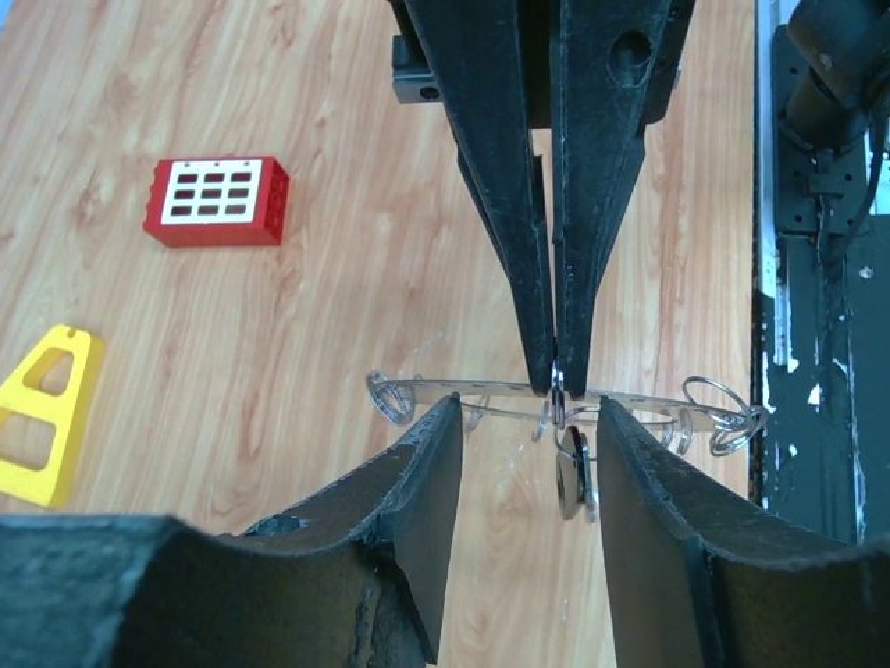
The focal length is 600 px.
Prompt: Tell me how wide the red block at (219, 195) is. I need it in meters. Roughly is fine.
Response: 0.07

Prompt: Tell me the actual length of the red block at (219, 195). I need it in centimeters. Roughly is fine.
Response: 10

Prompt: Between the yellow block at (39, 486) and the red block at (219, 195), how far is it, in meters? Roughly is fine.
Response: 0.25

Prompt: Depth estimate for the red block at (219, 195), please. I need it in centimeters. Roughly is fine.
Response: 47

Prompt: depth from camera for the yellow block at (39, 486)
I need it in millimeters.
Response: 424

